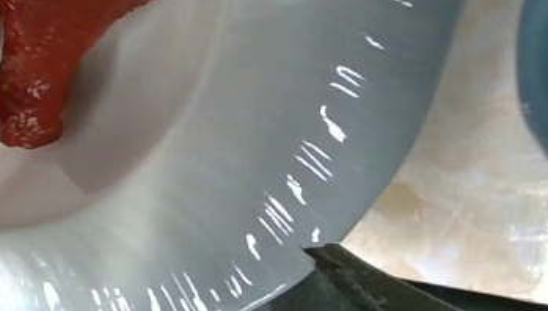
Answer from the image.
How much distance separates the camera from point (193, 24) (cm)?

roughly 11.0 cm

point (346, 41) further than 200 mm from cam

no

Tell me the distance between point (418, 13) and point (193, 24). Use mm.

roughly 36 mm

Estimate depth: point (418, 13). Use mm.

roughly 91 mm

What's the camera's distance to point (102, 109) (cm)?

roughly 12.5 cm

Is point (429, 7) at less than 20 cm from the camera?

yes

